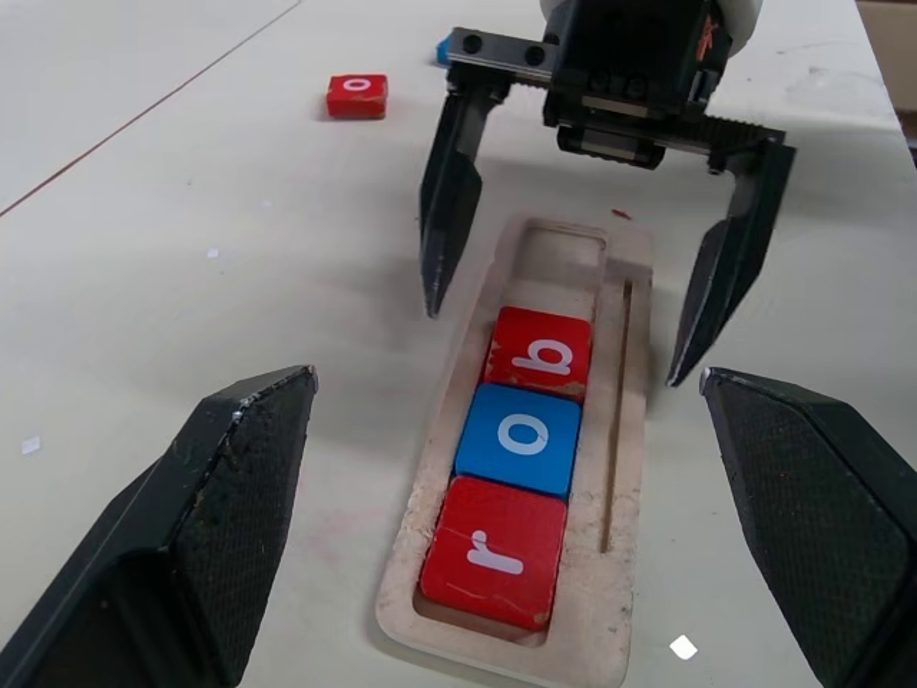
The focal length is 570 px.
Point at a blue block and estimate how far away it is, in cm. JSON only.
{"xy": [520, 433], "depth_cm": 15.7}
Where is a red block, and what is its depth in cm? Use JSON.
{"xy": [495, 551], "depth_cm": 13.5}
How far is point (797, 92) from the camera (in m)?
0.321
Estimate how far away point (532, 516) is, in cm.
14.1
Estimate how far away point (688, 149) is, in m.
0.171
